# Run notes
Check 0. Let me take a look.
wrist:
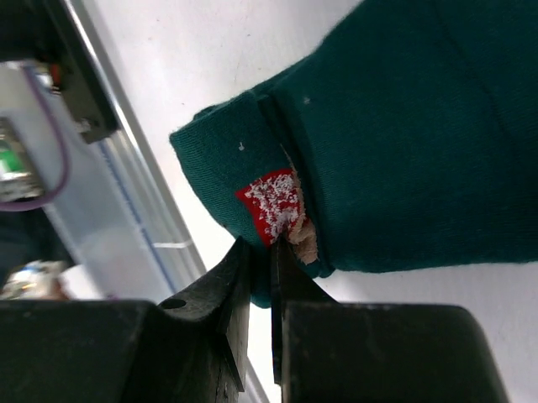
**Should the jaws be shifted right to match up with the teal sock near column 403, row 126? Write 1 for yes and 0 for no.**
1

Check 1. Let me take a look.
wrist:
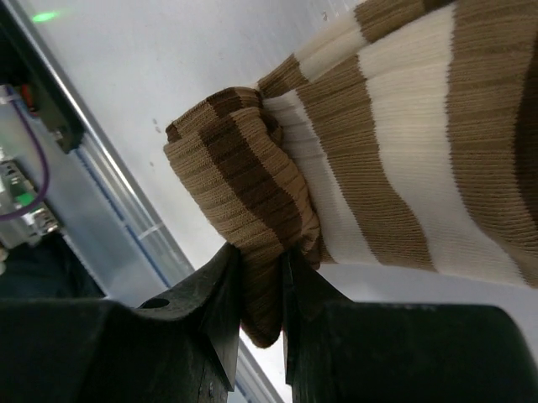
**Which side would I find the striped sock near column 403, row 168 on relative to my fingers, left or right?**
Right.

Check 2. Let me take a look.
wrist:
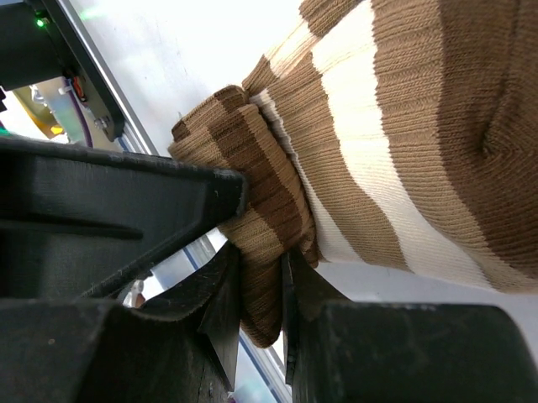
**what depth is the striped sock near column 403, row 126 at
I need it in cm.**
About 7.7 cm.

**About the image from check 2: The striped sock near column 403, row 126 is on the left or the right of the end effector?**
Right.

